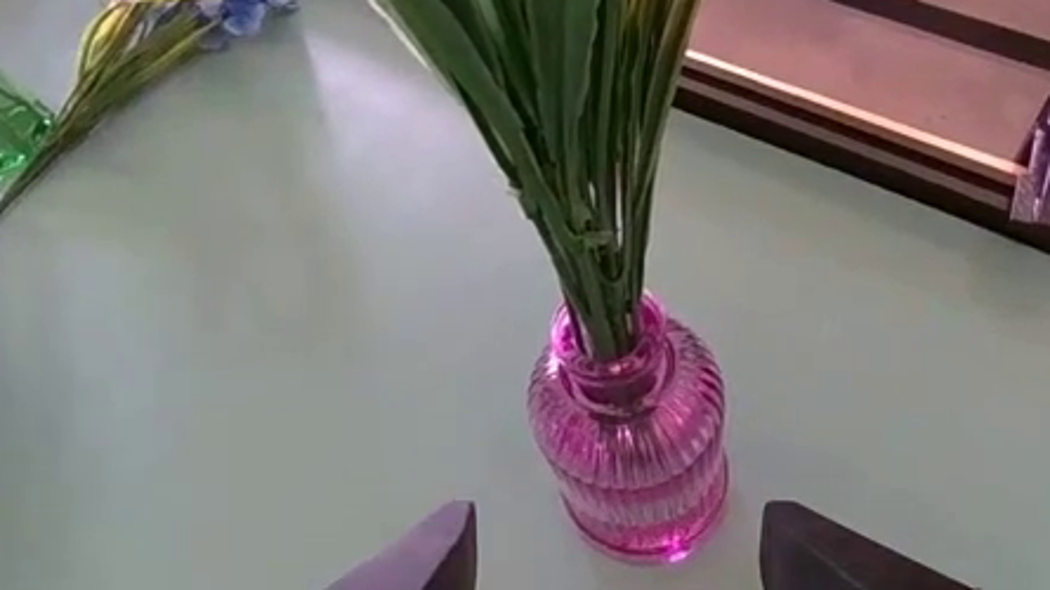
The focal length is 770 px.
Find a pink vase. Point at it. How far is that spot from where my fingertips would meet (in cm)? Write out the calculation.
Where the fingertips would meet: at (638, 539), depth ≈ 10.9 cm
Pink vase: at (628, 414), depth ≈ 20.8 cm
Ahead = object depth - fingertip depth = 20.8 - 10.9 = 9.9 cm
Right of the fingertips ≈ 0.7 cm
Down from the fingertips ≈ -1.7 cm
Distance = √(ahead² + right² + down²) = √(9.9² + 0.7² + (-1.7)²) = 10.1 cm
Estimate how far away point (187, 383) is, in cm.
37.0
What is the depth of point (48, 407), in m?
0.380
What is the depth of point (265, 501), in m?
0.336
